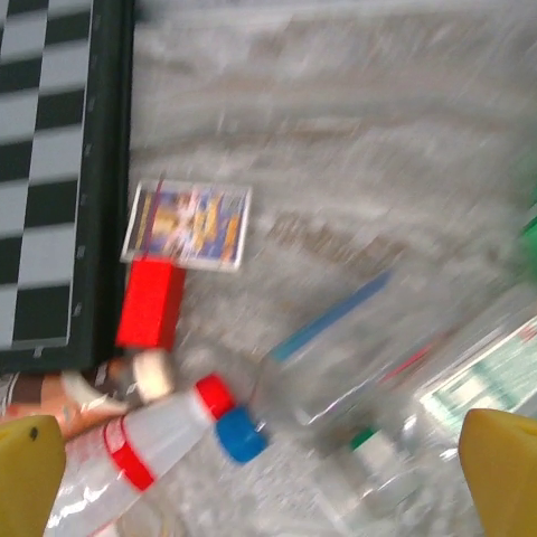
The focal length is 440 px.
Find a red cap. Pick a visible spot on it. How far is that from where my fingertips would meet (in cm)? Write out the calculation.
Where the fingertips would meet: at (262, 434), depth ≈ 9.3 cm
Red cap: at (213, 391), depth ≈ 26.9 cm
Ahead = object depth − fingertip depth = 26.9 − 9.3 = 17.6 cm
Right of the fingertips ≈ -2.8 cm
Down from the fingertips ≈ 4.0 cm
Straight-line distance = √(ahead² + right² + down²) = √(17.6² + (-2.8)² + 4.0²) = 18.3 cm
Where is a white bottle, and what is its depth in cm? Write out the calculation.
Position in the image: (115, 461)
Edge pixels: (104, 426), (154, 480)
Size in the image = √((154 − 104)² + (480 − 426)²) = 74 px
Actual size ≈ 4.4 cm
Distance from the camera = focal length × actual size / size in the image = 440 × 4.4 / 74 = 26.2 cm
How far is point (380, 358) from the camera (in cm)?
24.0
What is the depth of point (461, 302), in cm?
28.6
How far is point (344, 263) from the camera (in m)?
0.307
